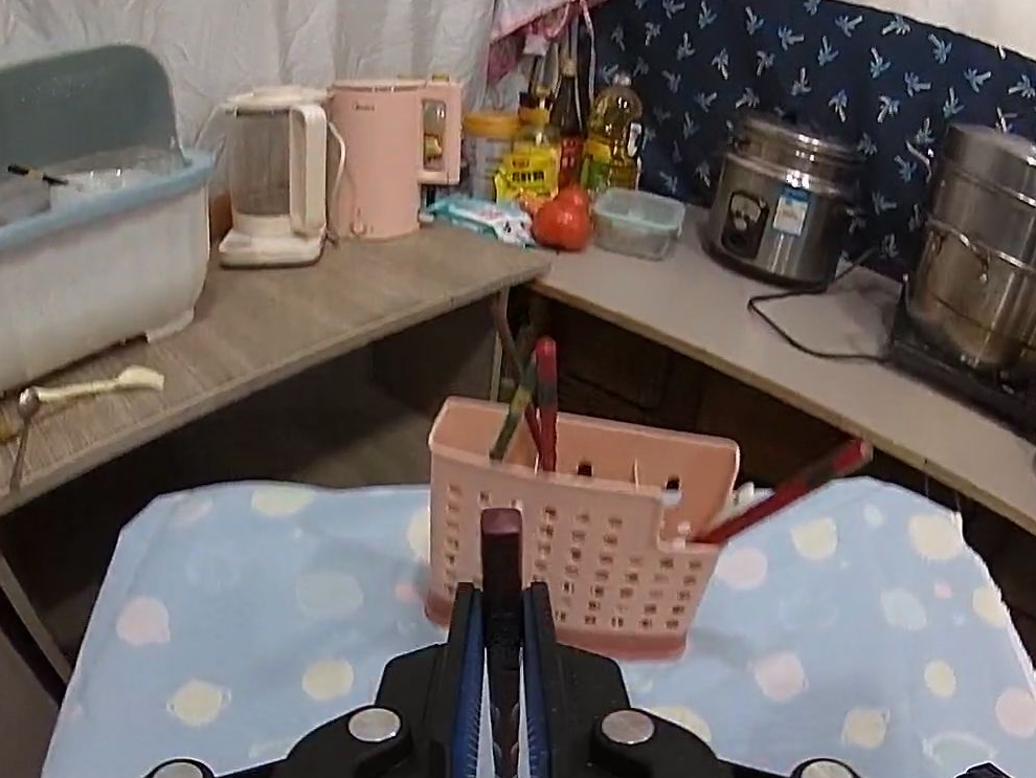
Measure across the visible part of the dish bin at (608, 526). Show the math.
Physical size ~ 17.9 cm
Edges: (430, 509), (718, 556)
Size in the image = sqrt((718 - 430)**2 + (556 - 509)**2) = 292 px
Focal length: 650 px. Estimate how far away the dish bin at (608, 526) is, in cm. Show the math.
Distance from the camera = focal length * physical size / size in the image = 650 * 17.9 / 292 = 39.8 cm
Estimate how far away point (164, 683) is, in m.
0.364
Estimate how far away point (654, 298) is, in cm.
88.1
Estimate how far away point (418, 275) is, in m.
0.798
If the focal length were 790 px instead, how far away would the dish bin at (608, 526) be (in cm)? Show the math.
Distance from the camera = focal length * physical size / size in the image = 790 * 17.9 / 292 = 48.4 cm
